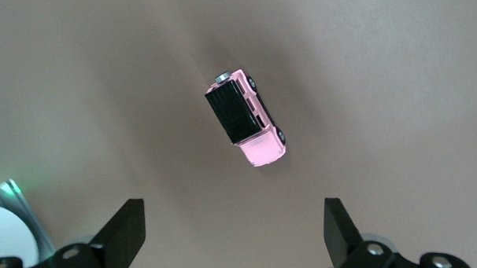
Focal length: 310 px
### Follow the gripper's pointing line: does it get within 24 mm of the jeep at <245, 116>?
yes

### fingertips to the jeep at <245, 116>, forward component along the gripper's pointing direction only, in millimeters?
195 mm

